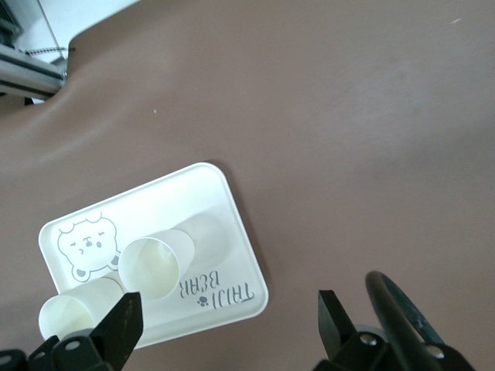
Would a move to the left bring the gripper in line with the cream bear-printed tray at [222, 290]?
A. No B. Yes
Answer: B
Would a move to the left bring the gripper in line with the cup at [78, 309]?
A. No B. Yes
Answer: B
Along the line the hand is pointing, how far ahead of the fingertips does the cup at [78, 309] lie?
A. 197 millimetres B. 109 millimetres
Answer: A
Question for the scene: gripper goes 200 millimetres ahead in its facing direction — is the cream bear-printed tray still beyond it?
A. No B. Yes
Answer: B
Gripper vs the cup at [78, 309] in the camera picture: move up or move down to point straight at it?
A. down B. up
Answer: A
